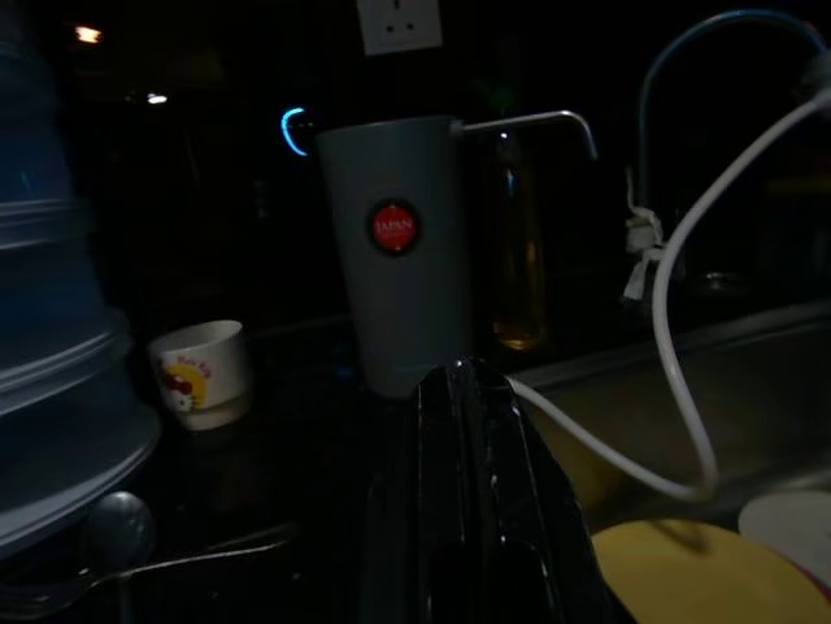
Depth check: which is nearer the camera, the red badge at pixel x=396, y=247 or the spoon at pixel x=124, y=532?
Options: the red badge | the spoon
the spoon
What's the minimum gripper opening that fits around the red badge at pixel x=396, y=247?
Options: 3.2 inches | 1.5 inches | 2.1 inches | 4.7 inches
1.5 inches
In this picture, how far from the camera is the small white mug at pixel x=203, y=369?
Options: 26.0 inches | 17.6 inches
17.6 inches
